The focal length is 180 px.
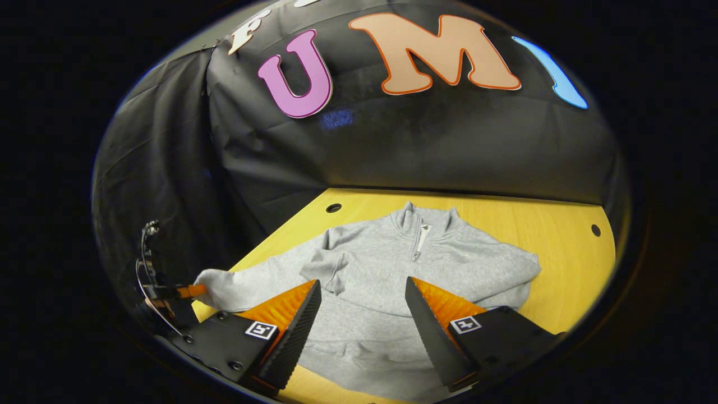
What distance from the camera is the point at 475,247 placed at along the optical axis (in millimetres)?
277

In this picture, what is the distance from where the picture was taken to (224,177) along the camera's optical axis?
68.1cm

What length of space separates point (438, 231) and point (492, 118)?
0.325 metres

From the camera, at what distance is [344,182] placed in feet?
2.061

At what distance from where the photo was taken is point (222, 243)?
759 mm

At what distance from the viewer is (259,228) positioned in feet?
2.773

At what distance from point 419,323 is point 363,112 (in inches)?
19.19

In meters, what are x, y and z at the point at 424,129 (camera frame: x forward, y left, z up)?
(0.383, -0.159, 0.211)

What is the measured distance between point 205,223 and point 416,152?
3.308 feet

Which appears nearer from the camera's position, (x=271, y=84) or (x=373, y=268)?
(x=373, y=268)

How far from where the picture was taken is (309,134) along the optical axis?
0.517 meters

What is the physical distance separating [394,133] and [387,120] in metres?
0.044

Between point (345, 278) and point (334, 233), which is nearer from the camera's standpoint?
point (345, 278)

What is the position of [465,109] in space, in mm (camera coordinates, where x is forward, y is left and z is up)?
(299, -241, 250)

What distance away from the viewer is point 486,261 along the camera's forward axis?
0.245 meters

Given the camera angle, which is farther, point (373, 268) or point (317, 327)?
point (373, 268)

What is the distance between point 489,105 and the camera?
0.263 meters

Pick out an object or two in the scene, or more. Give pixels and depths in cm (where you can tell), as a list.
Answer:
- light grey zip-neck sweatshirt (387, 269): 30.4 cm
- yellow wooden table (561, 235)
